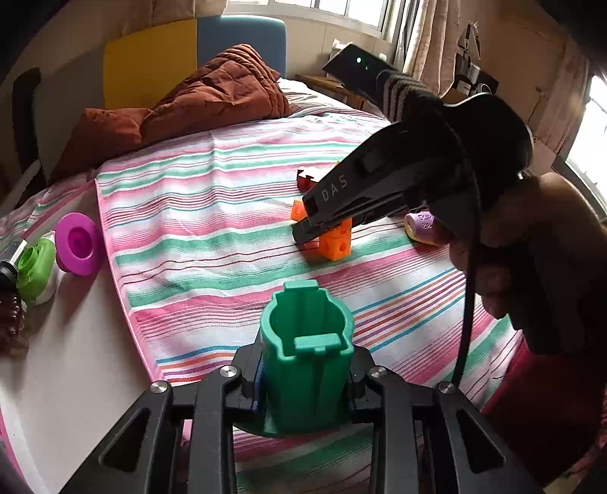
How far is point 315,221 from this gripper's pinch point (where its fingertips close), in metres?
0.06

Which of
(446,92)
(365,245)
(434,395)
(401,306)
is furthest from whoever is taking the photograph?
(446,92)

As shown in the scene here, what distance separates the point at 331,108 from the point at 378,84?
51.5 cm

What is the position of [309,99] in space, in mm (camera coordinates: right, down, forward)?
(20, -443, 508)

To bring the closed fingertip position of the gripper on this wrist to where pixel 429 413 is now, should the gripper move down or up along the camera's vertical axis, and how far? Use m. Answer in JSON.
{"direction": "down", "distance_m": 0.018}

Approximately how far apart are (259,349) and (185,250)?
0.13 meters

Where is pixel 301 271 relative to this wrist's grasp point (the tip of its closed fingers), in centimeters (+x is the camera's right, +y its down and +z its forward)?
(0.1, -3.0, 5.5)

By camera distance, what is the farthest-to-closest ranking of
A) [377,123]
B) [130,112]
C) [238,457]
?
[377,123]
[130,112]
[238,457]

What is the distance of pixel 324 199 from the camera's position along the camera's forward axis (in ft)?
0.38

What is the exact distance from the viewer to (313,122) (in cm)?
41.8

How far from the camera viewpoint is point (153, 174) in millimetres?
251

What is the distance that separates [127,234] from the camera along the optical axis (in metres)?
0.18

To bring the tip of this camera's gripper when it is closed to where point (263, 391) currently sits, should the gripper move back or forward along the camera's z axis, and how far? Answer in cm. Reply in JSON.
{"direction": "back", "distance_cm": 5.3}

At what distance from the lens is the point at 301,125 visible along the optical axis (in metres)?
0.39

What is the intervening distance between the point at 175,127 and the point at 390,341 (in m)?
0.43

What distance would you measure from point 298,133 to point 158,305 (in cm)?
36.5

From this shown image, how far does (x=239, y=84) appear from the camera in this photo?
0.38 m

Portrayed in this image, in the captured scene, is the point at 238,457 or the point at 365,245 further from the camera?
the point at 365,245

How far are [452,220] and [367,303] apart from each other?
0.322 ft

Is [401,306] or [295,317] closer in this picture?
[295,317]

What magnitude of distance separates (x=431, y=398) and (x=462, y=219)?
76 millimetres

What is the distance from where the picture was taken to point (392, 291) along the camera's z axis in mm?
183

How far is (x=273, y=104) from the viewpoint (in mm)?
410

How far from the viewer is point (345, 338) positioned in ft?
0.23

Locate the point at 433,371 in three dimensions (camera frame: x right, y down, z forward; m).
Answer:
(0.097, 0.078, 0.140)

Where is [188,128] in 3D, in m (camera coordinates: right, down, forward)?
(-0.199, -0.242, 0.326)

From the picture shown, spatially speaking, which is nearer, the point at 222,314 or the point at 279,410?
the point at 279,410
